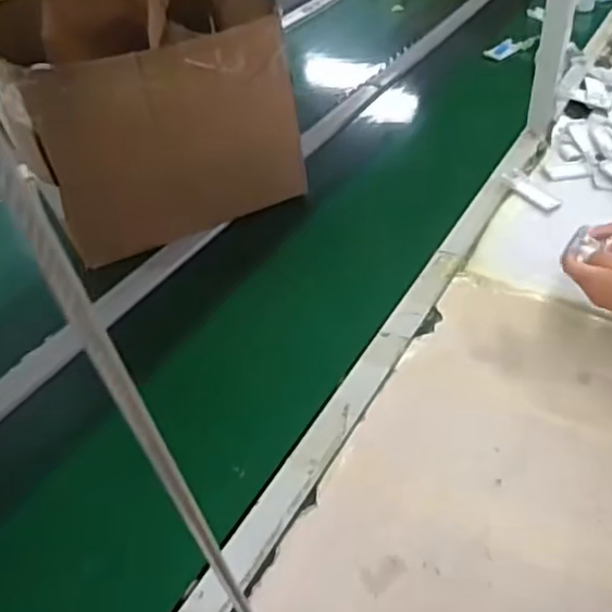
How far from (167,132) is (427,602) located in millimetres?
647

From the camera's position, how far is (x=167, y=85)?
0.849m

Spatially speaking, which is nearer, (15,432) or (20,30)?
(15,432)

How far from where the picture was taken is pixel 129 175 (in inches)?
36.03

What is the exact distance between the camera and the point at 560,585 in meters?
0.562

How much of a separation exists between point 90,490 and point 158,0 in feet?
1.918

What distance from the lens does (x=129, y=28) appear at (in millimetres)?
961

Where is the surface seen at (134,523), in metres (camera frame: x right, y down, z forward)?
(-0.206, 0.269, 0.844)

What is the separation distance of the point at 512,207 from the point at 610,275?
316 millimetres

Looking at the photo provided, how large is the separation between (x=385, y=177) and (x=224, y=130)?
309 mm

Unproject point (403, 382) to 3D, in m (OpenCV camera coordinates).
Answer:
(0.116, 0.090, 0.762)

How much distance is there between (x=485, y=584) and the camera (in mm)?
575

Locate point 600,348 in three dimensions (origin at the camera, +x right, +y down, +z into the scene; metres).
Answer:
(0.360, 0.052, 0.759)

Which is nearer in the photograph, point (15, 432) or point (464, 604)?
point (464, 604)

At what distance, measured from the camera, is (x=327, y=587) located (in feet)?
1.914

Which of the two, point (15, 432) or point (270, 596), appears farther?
point (15, 432)

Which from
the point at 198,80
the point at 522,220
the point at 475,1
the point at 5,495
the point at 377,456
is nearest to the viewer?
the point at 377,456

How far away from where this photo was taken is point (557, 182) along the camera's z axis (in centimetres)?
102.8

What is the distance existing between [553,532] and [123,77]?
2.265 feet

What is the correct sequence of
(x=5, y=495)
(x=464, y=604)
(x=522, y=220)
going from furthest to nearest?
(x=522, y=220), (x=5, y=495), (x=464, y=604)

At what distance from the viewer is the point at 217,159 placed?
0.952 metres

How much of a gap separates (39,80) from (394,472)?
582 millimetres

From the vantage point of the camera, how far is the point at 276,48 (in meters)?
0.929
